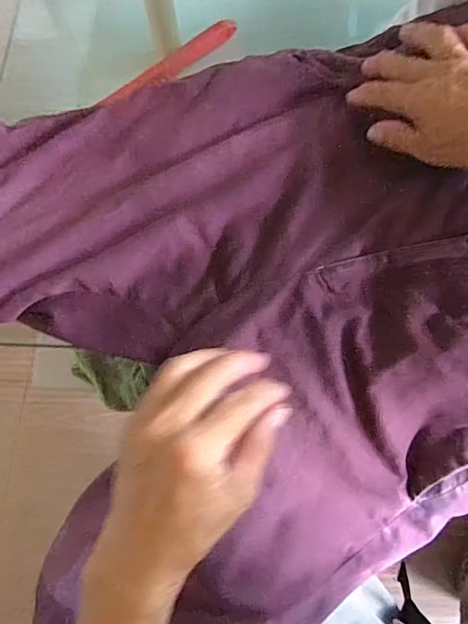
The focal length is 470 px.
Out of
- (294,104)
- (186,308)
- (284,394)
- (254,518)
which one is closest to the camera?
(284,394)

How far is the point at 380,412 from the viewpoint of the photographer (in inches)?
14.87

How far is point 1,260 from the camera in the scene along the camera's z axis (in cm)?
40.0

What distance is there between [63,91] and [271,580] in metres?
1.21

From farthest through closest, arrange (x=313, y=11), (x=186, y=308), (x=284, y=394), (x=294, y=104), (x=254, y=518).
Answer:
1. (x=313, y=11)
2. (x=294, y=104)
3. (x=186, y=308)
4. (x=254, y=518)
5. (x=284, y=394)

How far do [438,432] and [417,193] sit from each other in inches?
7.82

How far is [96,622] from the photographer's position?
0.24 meters

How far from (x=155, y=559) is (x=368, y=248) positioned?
0.28 meters

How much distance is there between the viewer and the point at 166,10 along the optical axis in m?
0.70

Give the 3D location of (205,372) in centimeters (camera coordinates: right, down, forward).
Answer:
(-1.6, 3.7, 27.6)

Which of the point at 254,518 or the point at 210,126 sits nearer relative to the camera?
the point at 254,518

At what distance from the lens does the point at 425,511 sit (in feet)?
1.31

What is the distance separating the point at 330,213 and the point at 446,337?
138 millimetres

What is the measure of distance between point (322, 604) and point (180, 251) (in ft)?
1.03

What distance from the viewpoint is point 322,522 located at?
0.37 m

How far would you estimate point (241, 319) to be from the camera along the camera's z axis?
0.38 m

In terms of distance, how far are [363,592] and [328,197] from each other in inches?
14.94

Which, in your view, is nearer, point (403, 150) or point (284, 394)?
point (284, 394)

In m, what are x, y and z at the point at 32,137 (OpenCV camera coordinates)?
(-0.191, -0.163, 0.468)

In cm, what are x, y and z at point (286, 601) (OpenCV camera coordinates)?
(4.2, 22.9, 34.4)

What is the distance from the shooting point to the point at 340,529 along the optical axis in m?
0.37

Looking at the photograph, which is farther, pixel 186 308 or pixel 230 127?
pixel 230 127

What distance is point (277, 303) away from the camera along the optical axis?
0.38m
